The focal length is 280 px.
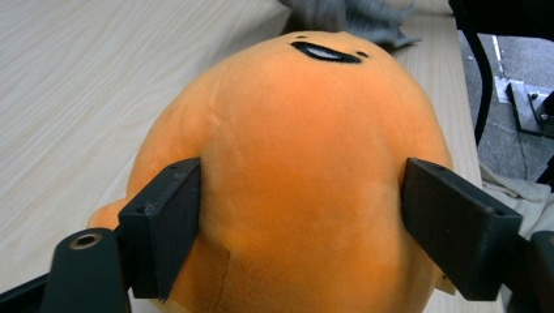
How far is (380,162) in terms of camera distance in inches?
3.40

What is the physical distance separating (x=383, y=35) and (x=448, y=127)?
10.3 cm

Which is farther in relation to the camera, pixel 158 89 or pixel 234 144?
pixel 158 89

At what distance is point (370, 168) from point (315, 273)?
0.113 feet

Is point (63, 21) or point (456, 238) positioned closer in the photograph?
point (456, 238)

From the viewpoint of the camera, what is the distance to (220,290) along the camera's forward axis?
0.08m

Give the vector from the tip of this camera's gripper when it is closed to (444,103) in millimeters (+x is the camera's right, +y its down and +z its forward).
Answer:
(124, -50, 111)

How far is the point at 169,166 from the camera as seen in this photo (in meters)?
0.09

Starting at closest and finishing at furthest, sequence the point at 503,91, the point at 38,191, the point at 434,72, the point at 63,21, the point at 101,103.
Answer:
the point at 38,191 → the point at 101,103 → the point at 434,72 → the point at 63,21 → the point at 503,91

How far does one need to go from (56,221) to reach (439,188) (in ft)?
0.65

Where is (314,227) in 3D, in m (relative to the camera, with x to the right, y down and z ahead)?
(0.011, 0.020, 0.081)

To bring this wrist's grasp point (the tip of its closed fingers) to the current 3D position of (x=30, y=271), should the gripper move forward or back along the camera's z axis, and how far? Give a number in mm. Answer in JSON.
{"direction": "forward", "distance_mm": 37}

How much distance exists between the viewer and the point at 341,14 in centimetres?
23.6

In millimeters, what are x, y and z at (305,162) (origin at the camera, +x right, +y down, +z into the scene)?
(8, 2, 82)

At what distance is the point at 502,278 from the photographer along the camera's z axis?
0.212ft

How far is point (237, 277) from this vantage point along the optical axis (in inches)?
3.25

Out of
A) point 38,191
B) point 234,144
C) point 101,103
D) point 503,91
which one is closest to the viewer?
point 234,144

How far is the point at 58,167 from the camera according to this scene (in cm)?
19.0

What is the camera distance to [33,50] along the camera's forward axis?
0.27m

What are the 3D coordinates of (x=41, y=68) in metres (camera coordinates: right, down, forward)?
(-0.214, -0.080, 0.256)

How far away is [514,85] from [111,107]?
1.55 meters

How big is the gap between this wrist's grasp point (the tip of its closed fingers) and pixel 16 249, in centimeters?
16.7

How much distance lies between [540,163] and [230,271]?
1.31m

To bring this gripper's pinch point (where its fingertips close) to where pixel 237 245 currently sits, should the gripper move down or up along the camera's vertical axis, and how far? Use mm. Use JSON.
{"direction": "down", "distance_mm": 19}

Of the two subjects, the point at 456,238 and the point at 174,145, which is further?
the point at 174,145

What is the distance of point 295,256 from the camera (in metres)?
0.08

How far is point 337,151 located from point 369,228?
0.02 meters
